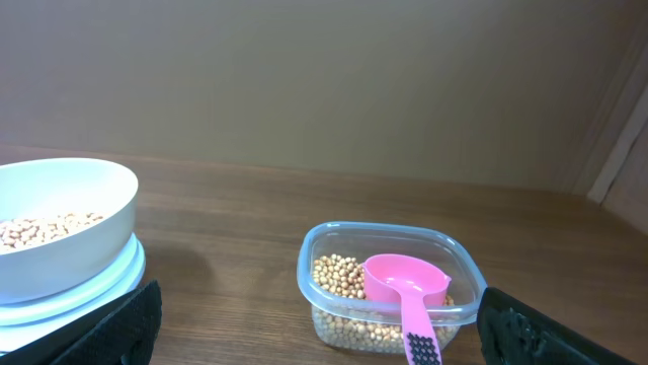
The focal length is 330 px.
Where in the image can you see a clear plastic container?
[381, 332]

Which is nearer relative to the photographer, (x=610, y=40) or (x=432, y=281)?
(x=432, y=281)

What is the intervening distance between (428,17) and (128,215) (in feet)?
1.684

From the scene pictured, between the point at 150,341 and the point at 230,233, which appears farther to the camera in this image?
the point at 230,233

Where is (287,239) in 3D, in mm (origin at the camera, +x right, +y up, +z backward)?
(-44, -75, -430)

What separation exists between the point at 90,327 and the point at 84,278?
10.15 inches

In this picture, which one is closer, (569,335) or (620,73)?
(569,335)

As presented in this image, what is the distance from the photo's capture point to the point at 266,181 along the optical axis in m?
0.574

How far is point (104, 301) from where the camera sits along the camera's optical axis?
0.939 ft

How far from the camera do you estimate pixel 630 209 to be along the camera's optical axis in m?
0.577

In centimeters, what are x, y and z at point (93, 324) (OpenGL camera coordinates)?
(-4.7, -3.0, -6.8)

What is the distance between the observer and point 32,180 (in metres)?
0.336

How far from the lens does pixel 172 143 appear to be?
619 mm

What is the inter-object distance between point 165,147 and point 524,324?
653 millimetres

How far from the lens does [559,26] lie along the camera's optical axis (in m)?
0.534

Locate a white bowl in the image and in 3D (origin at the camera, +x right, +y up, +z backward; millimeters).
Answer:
(61, 207), at (-280, -27, -350)

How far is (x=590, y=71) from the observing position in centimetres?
56.3

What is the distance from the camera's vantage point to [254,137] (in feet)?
2.014

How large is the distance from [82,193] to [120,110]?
0.294m
